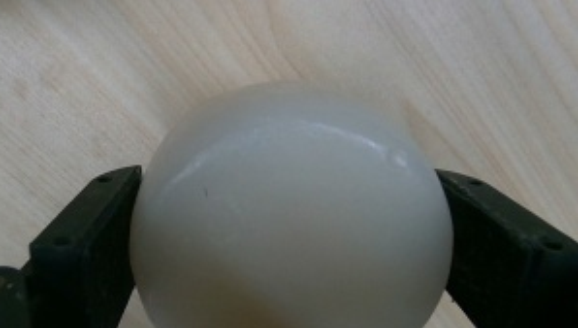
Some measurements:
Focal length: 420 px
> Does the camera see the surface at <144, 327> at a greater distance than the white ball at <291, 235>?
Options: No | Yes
Yes
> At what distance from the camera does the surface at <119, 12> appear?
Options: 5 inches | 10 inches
5 inches
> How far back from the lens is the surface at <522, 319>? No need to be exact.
3 inches.
